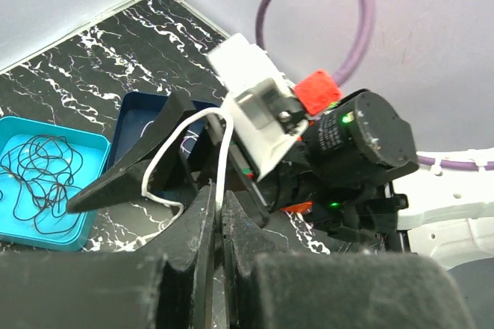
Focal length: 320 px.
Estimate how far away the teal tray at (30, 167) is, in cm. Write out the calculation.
Real size ~ 19.6 cm
Endpoints: (14, 242), (40, 122)
Size in pixels = sqrt((40 - 14)**2 + (242 - 122)**2) = 123 px
Distance = focal length * real size / size in pixels = 320 * 19.6 / 123 = 51.0 cm
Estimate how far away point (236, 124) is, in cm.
19.5
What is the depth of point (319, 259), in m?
0.033
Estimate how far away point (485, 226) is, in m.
0.359
